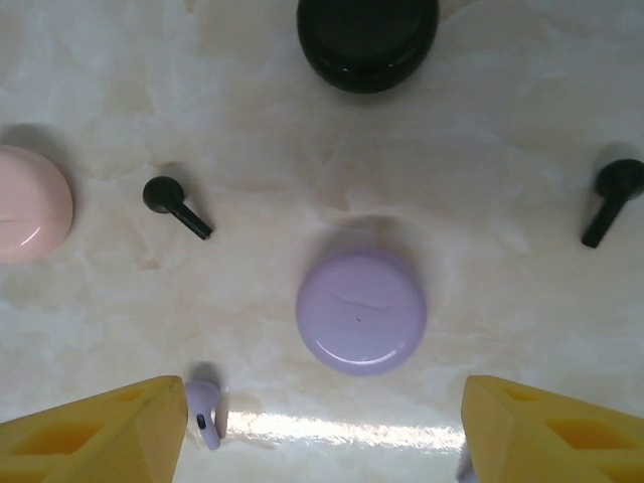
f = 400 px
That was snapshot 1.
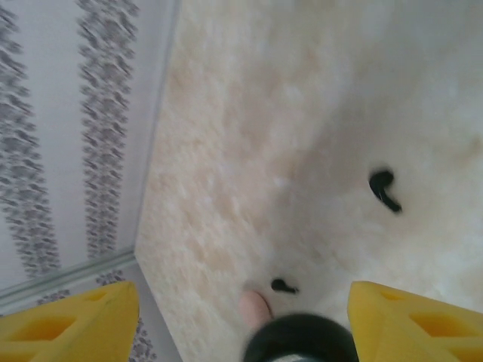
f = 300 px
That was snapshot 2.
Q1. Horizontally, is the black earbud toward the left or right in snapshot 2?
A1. Right

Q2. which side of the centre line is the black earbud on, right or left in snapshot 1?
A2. Left

